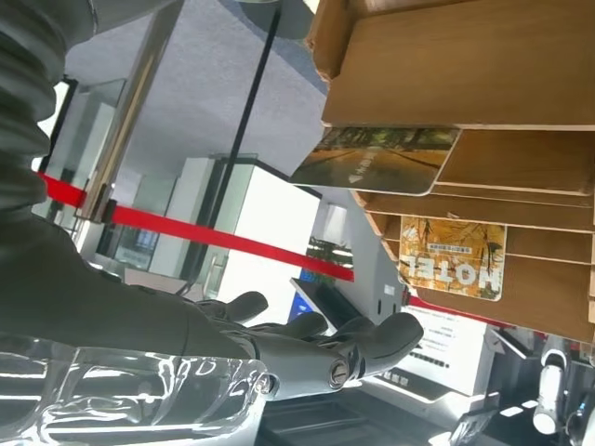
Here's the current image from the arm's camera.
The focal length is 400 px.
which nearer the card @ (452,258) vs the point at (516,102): the point at (516,102)
